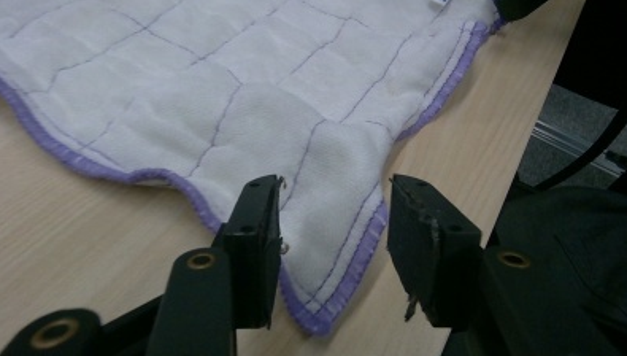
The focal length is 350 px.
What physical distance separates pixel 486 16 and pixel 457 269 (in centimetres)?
24.2

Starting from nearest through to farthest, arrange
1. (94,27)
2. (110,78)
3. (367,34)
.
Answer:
1. (110,78)
2. (94,27)
3. (367,34)

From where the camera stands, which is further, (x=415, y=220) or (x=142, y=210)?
(x=142, y=210)

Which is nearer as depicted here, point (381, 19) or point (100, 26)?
point (100, 26)

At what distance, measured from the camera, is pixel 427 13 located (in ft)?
0.832

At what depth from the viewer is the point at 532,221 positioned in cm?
22.9

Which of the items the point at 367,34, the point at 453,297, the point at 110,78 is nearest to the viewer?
the point at 453,297

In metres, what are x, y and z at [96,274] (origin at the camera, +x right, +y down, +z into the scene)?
(-0.077, 0.034, 0.119)

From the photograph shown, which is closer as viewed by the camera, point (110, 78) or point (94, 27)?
point (110, 78)

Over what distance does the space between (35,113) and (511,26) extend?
1.011 ft

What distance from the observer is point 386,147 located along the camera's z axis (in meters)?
0.165

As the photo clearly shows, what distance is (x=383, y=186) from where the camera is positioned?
0.160 metres

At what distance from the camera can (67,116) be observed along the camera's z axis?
15.6 centimetres

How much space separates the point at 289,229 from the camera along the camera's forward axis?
0.137 m

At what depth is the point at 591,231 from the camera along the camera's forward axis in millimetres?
225

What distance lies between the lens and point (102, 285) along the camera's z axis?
0.385ft

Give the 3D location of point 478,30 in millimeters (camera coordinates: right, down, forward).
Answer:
(108, -96, 226)

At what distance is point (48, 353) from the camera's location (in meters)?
0.046

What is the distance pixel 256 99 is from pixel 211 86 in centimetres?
2.5

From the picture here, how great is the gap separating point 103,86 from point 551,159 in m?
0.903

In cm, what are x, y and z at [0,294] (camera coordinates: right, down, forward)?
(-10.3, 3.9, 11.1)

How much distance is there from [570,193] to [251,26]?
250mm

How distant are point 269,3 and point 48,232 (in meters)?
0.187
